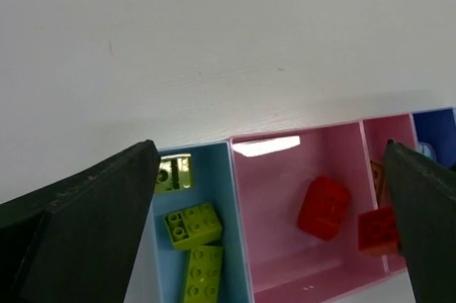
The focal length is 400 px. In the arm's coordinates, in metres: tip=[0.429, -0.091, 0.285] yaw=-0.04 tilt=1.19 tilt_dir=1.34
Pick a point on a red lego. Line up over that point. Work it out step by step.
Red lego: at (327, 201)
Going straight down, the gripper lands at: (158, 190)
Error right in the picture ≈ 0.169 m
Error up in the picture ≈ -0.010 m
Picture right, in the arm's axes = (cos(yaw), sin(yaw)) = (cos(-0.04), sin(-0.04)) = (0.999, -0.040)
Picture up, in the arm's axes = (-sin(yaw), cos(yaw)) = (0.040, 0.999)
Move = error right · picture right + error up · picture up = 0.169 · (0.999, -0.040) + (-0.010) · (0.040, 0.999) = (0.168, -0.017) m
Goal = tip + move = (0.429, -0.091) + (0.168, -0.017) = (0.597, -0.108) m
Distance to move = √(0.168² + (-0.017)²) = 0.169 m
Lined up before moving (within 0.02 m)? 0.169 ≥ 0.02, so no
